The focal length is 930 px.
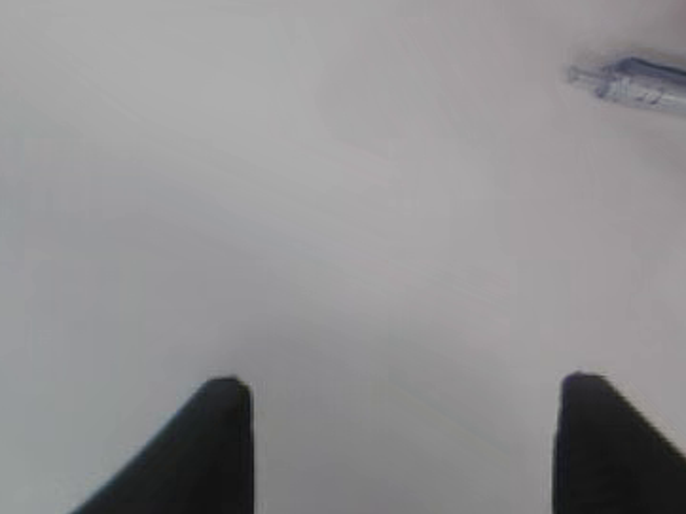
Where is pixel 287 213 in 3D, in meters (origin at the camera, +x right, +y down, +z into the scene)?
(-0.018, -0.014, 0.298)

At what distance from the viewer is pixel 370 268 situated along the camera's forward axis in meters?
0.305

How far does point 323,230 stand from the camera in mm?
301

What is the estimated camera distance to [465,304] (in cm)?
31.2

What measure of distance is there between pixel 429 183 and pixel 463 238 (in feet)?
0.072

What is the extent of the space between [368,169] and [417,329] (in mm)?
56

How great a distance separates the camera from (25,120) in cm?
28.3

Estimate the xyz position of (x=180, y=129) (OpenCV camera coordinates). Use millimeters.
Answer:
(-50, -39, 290)

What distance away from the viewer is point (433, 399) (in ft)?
1.030

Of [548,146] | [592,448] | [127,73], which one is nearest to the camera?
[592,448]

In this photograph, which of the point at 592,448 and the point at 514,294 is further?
the point at 514,294

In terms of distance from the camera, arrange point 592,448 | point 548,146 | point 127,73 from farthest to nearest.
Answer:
point 548,146 > point 127,73 > point 592,448

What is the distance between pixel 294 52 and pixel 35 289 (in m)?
0.107

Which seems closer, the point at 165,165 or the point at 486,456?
the point at 165,165

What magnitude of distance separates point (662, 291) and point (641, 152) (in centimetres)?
4.9

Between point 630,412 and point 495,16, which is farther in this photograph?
point 495,16

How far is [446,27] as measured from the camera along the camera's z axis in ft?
0.980

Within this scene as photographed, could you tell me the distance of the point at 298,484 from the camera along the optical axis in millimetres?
310

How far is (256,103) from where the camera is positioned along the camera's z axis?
0.293 m

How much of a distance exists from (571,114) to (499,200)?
1.50 inches

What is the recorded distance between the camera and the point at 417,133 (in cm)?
30.2

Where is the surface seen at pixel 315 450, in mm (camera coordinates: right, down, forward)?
(-9, 63, 310)

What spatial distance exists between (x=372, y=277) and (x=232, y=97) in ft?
0.241
